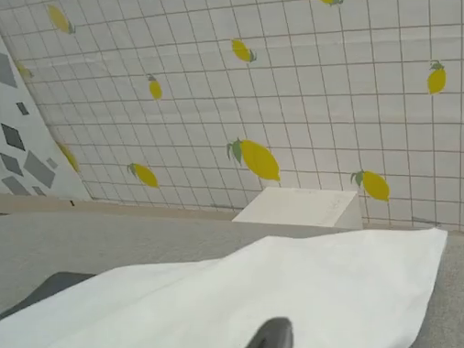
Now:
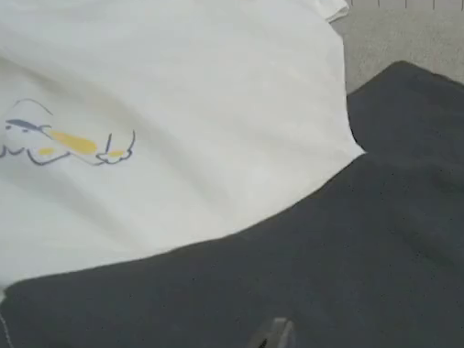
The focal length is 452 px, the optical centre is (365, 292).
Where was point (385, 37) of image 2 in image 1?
[460, 289]
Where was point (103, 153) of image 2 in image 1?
out of view
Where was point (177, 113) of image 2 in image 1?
out of view
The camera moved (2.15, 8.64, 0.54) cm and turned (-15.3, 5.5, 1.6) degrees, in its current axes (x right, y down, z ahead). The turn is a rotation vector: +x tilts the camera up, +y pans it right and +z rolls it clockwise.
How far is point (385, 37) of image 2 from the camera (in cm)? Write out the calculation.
Match in image 1: (460, 289)
Lens distortion: small
Corrected for the turn = (460, 289) rotated by (15.3, -5.5, -1.6) degrees = (416, 164)
Shift in y = 164 − 37 = 127 px
Pixels from centre = 164 − 292 = -128 px
Depth = (focal length × move down − pixels from centre × move ahead) ÷ shift = (452 × 8.64 − (-128) × 0.54) ÷ 127 = (3905.28 − (-69.12)) ÷ 127 = 3974.4 ÷ 127 = 31.3 cm
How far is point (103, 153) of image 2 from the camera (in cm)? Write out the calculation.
Match in image 1: out of view, so can't triangulate
Depth by eye ≈ 23.3 cm
